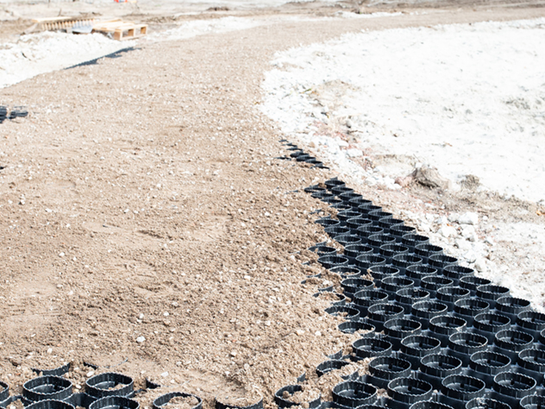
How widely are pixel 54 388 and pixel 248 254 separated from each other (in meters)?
1.57

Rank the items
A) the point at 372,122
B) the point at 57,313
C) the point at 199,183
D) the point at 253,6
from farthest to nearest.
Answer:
the point at 253,6
the point at 372,122
the point at 199,183
the point at 57,313

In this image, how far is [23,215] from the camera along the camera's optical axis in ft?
17.4

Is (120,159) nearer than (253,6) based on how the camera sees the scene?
Yes

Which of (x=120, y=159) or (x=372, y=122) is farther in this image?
(x=372, y=122)

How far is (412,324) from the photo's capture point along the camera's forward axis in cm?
382

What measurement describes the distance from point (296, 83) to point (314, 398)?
279 inches

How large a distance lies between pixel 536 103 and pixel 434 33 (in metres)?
6.52

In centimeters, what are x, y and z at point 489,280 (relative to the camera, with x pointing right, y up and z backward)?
(135, -47, -450)

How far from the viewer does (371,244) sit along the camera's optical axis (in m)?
4.91

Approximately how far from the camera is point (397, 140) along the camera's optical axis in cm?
798

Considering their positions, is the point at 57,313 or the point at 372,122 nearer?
the point at 57,313

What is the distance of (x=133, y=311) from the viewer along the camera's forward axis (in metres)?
3.87

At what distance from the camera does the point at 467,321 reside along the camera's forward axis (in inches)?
153

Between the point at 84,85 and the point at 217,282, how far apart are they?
6032 mm

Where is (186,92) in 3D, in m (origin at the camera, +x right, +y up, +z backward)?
(-1.02, 1.34, -8.89)

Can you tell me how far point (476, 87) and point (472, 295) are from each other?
6.82m

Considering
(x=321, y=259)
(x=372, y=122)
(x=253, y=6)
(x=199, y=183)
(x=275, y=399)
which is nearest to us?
(x=275, y=399)

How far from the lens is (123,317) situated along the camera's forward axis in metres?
3.82

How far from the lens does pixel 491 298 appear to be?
13.5ft

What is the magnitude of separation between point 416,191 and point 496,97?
4.18 metres

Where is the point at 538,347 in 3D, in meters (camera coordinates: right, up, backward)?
(1.33, -0.71, -3.60)

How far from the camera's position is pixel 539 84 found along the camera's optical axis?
10572 millimetres
